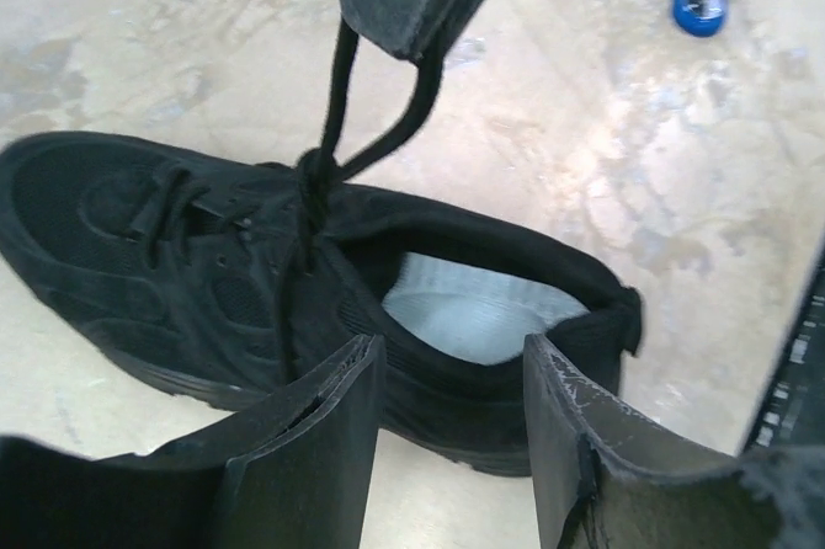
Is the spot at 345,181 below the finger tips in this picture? no
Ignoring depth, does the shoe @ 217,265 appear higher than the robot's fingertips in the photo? yes
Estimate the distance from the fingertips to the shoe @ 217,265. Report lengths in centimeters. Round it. 10 centimeters
